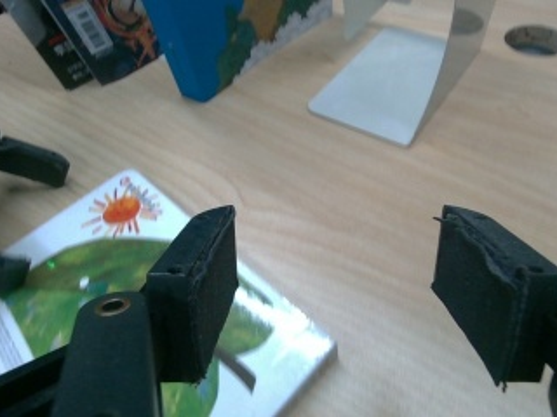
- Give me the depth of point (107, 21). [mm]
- About 327 mm
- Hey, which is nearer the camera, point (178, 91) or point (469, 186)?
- Point (469, 186)
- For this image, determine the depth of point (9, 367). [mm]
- About 185 mm
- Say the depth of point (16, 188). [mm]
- About 281 mm
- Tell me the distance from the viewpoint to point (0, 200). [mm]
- About 275 mm
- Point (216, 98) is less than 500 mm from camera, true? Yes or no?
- Yes
